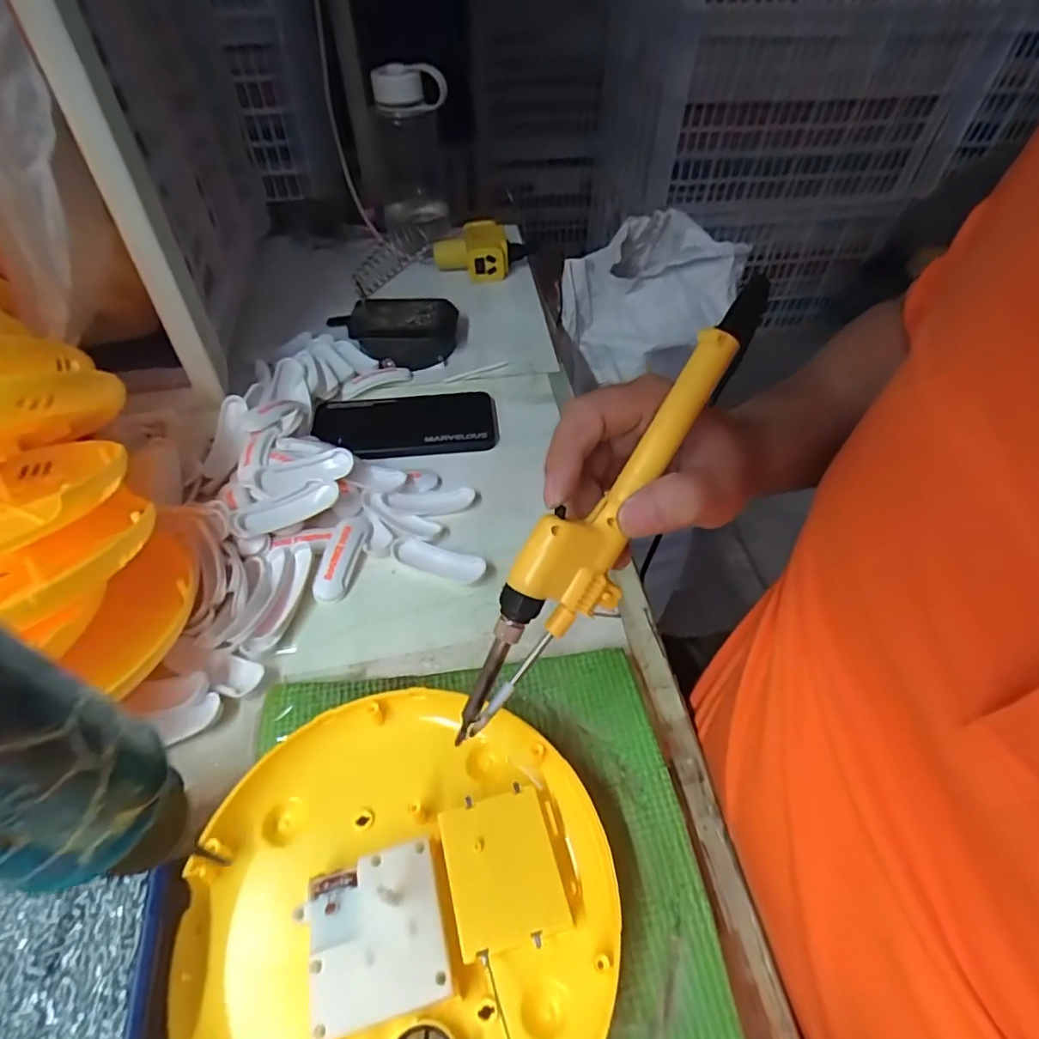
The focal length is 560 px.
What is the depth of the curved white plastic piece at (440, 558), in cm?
39.9
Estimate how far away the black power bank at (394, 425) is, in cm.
49.7
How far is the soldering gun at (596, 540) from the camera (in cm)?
24.1
